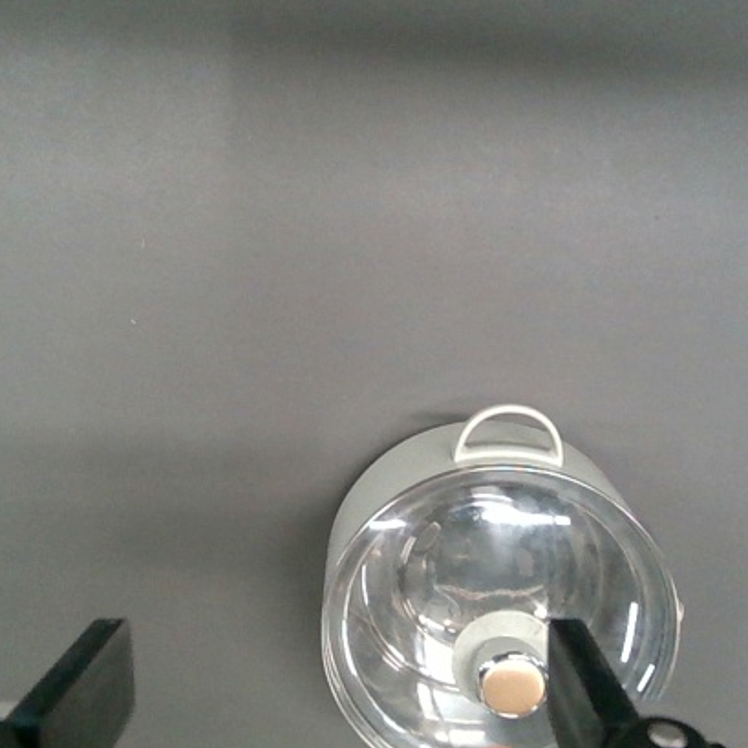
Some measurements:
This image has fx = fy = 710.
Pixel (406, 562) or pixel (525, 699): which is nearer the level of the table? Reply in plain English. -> The one that's lower is pixel (406, 562).
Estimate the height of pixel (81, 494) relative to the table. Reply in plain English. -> Measured up from the table, pixel (81, 494) is at 0.0 in.
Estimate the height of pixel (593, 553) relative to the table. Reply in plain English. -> Relative to the table, the height of pixel (593, 553) is 2.2 in.
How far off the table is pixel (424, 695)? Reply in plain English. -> Pixel (424, 695) is 4.3 in above the table.
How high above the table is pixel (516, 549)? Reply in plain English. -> Relative to the table, the height of pixel (516, 549) is 0.9 in.
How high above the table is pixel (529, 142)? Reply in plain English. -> Measured up from the table, pixel (529, 142) is at 0.0 in.
